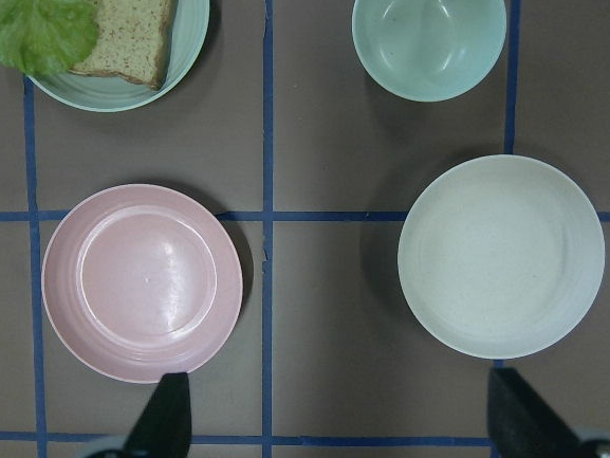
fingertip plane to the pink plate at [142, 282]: 35cm
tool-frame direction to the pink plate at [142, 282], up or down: down
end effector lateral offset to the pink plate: 18cm left
